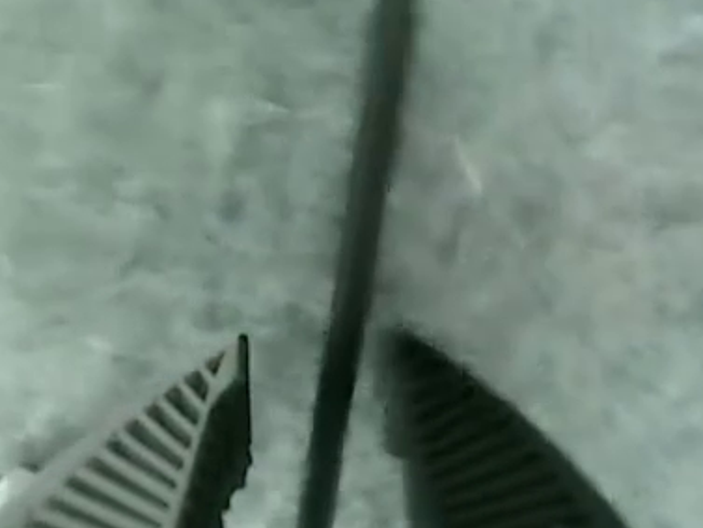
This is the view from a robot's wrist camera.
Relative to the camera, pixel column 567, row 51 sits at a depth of 4.3 inches.
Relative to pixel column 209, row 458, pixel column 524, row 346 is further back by 0.9 inches.
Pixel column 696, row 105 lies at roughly 4.4 inches from the camera.
